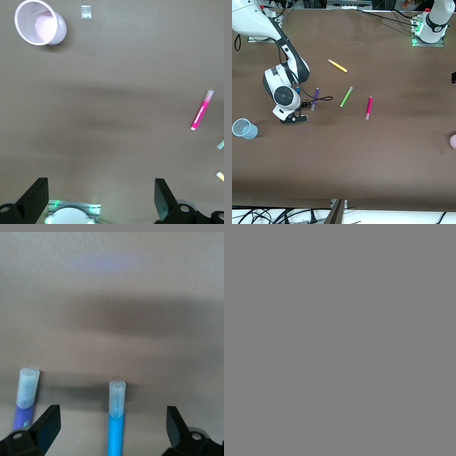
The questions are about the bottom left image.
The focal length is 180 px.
- How far is the blue marker at <116, 421> in front of your fingers, counting only the gripper's forward direction?
- 1.7 centimeters.
